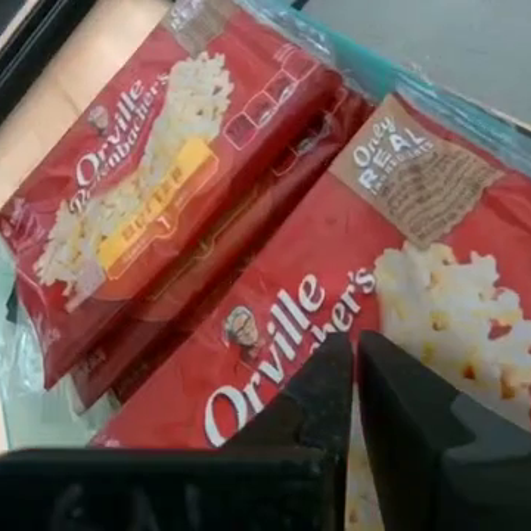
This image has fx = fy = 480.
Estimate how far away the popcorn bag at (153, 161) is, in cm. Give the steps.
Physical span ~ 15.1 cm
Opposite edges: (25, 306), (272, 30)
Span in pixels = sqrt((272 - 25)**2 + (306 - 30)**2) = 370 px
Depth = focal length * physical span / span in pixels = 480 * 15.1 / 370 = 19.6 cm
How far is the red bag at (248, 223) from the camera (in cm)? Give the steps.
Physical span ~ 15.3 cm
Opposite edges: (80, 401), (364, 101)
Span in pixels = sqrt((364 - 80)**2 + (401 - 101)**2) = 413 px
Depth = focal length * physical span / span in pixels = 480 * 15.3 / 413 = 17.8 cm
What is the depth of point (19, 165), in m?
0.413
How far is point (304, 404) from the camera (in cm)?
6.9
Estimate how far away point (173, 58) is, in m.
0.199
